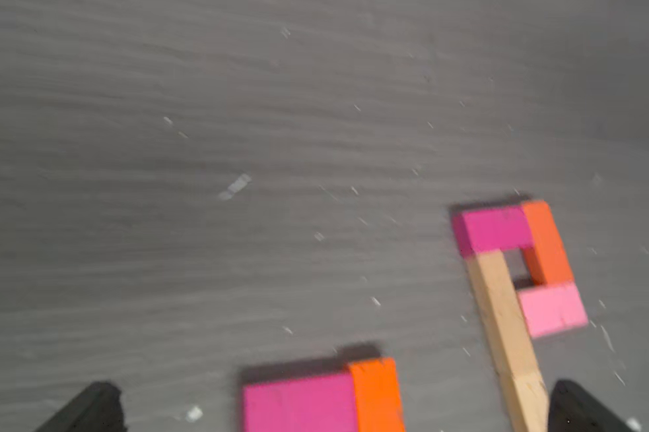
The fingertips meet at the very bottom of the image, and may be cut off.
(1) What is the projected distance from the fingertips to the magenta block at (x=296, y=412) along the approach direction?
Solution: around 3.4 in
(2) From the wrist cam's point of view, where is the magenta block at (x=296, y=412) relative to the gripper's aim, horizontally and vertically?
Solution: left 0.6 in and down 4.9 in
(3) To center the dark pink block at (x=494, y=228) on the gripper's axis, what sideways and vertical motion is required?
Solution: right 5.0 in and down 4.0 in
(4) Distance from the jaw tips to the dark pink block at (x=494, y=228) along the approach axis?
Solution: around 8.2 in
